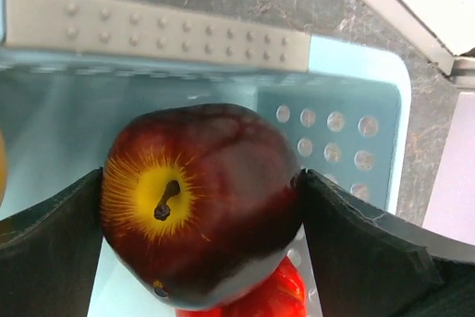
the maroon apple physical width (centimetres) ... 6.9
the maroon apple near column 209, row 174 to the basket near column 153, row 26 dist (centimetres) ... 4.8
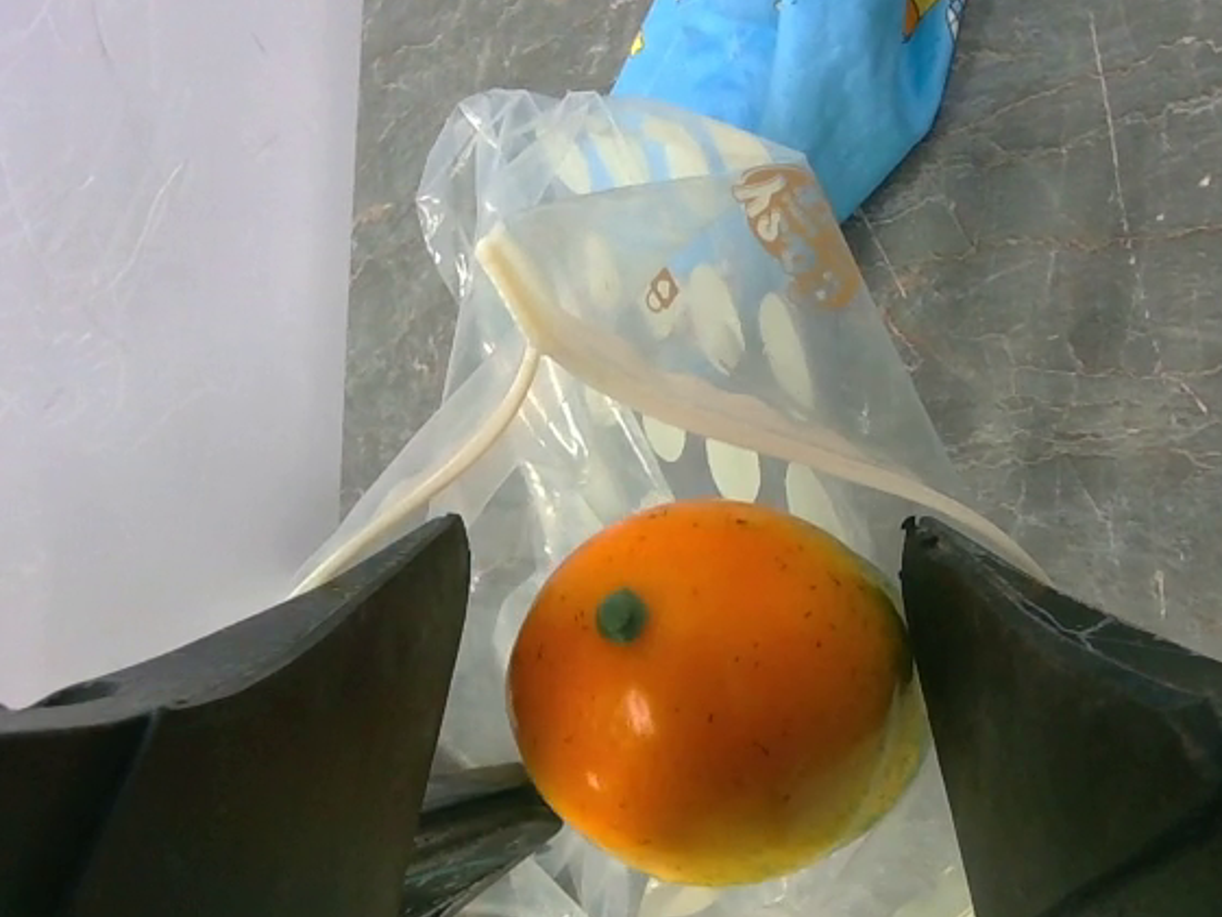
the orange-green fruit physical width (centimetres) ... 6.2
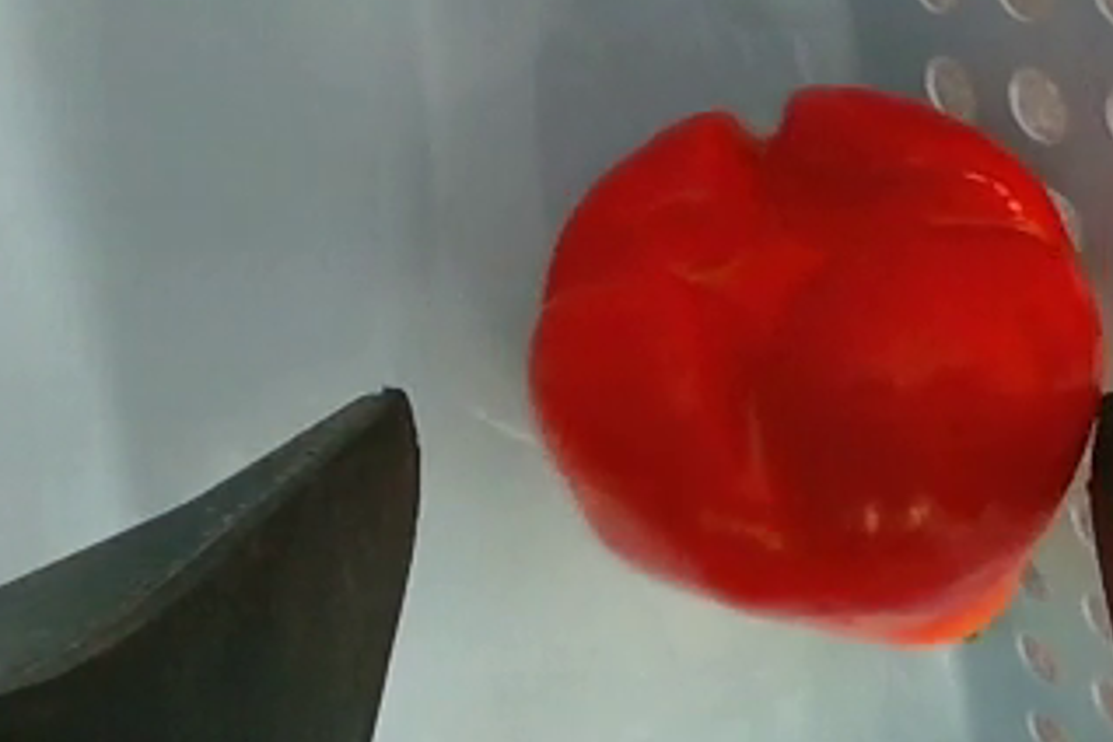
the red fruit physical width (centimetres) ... 6.1
